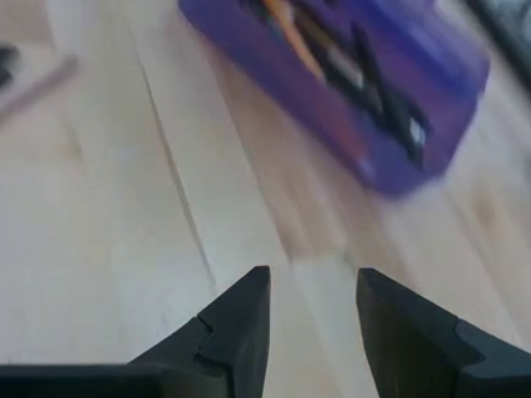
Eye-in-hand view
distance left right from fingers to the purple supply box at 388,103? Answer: right 0.073 m
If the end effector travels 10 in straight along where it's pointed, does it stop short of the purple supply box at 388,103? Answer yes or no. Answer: no
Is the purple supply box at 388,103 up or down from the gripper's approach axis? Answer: up
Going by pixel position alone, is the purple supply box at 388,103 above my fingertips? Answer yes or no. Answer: yes
